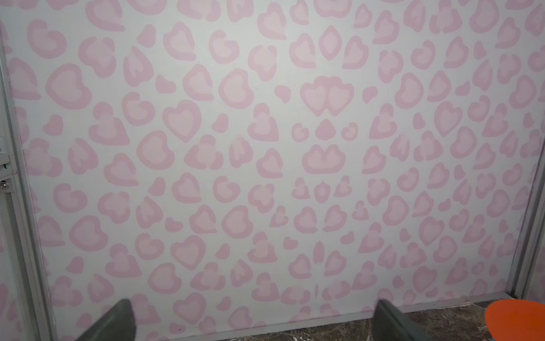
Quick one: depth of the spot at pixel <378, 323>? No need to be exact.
approx. 9cm
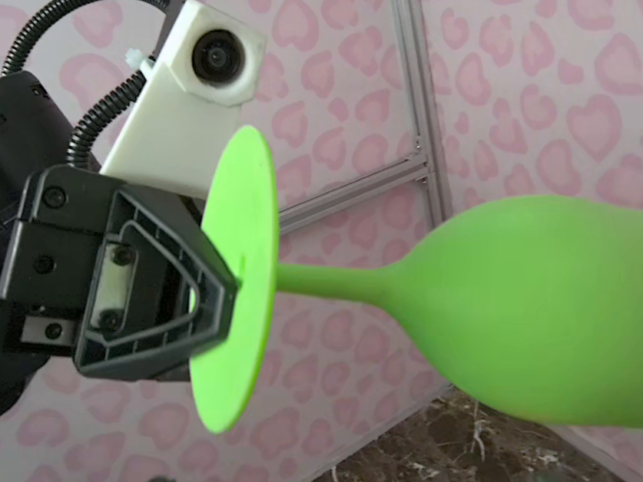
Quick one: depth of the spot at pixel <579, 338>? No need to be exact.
approx. 16cm
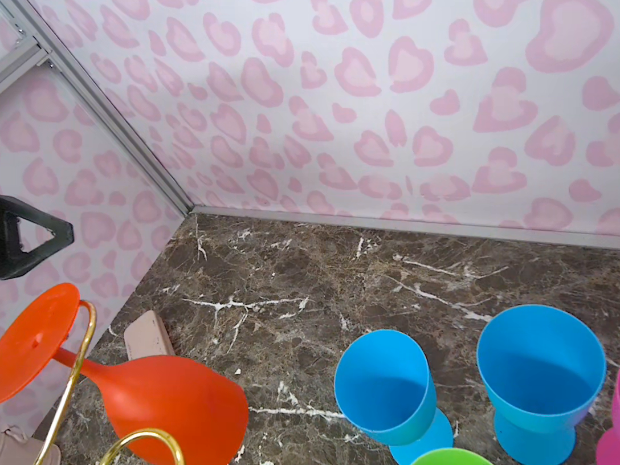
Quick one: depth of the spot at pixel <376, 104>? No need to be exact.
approx. 53cm
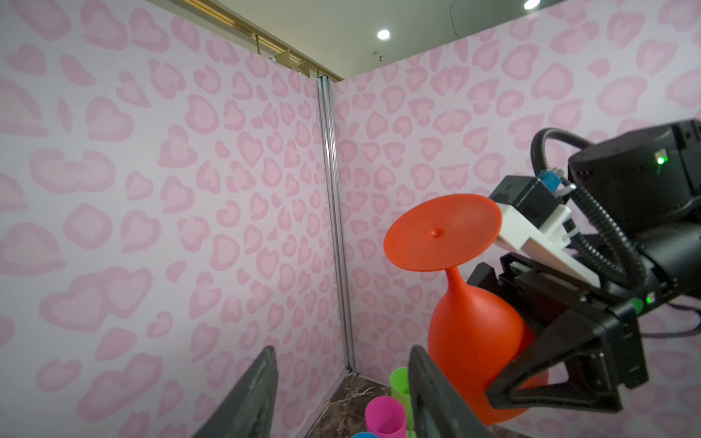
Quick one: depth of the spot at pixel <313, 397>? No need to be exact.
approx. 74cm
